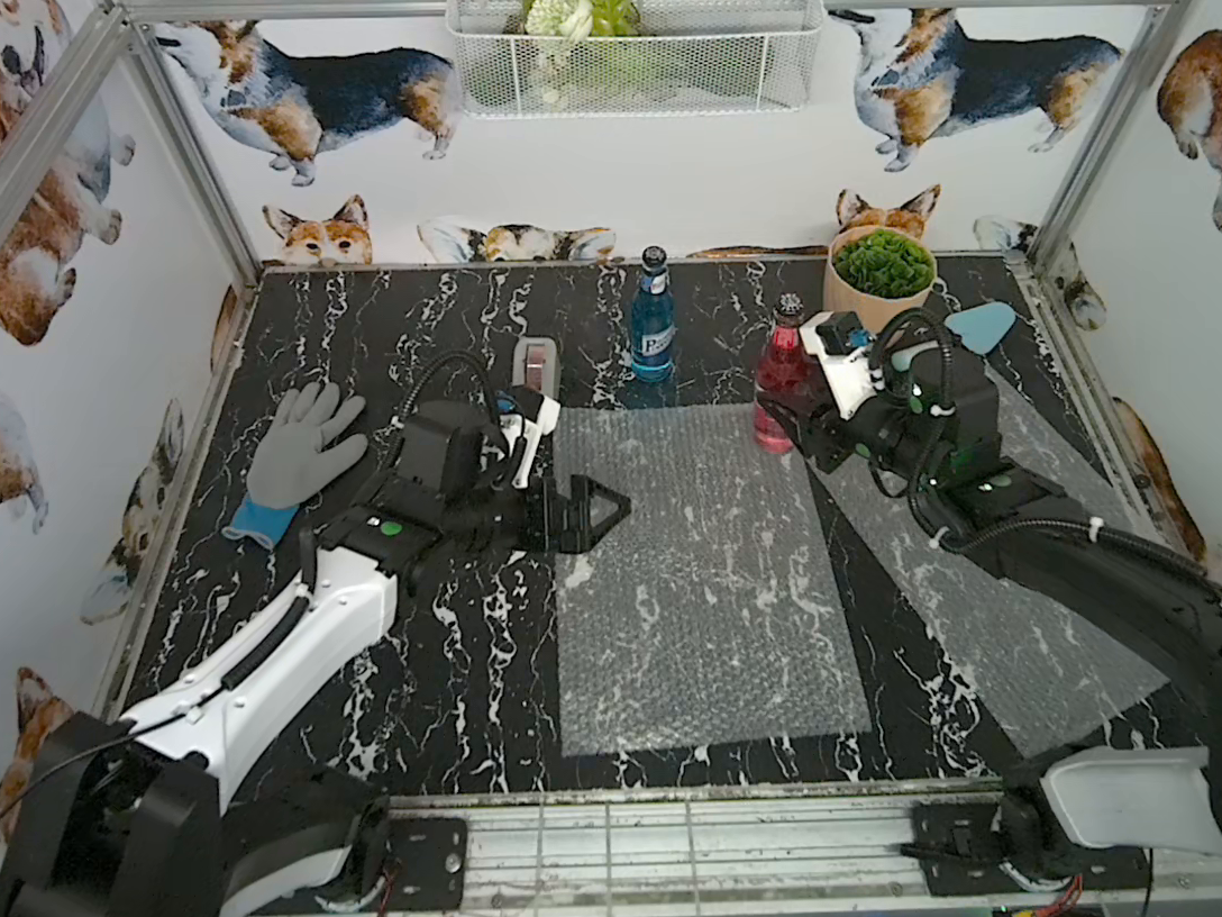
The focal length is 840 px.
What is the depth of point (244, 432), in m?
1.060
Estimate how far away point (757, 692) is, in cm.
84.7
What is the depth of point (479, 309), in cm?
118.4
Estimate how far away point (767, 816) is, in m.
0.786
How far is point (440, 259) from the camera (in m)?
1.275
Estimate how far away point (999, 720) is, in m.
0.826
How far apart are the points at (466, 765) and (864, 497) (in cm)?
52.4
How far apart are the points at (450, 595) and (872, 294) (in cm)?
62.1
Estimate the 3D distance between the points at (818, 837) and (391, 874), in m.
0.386
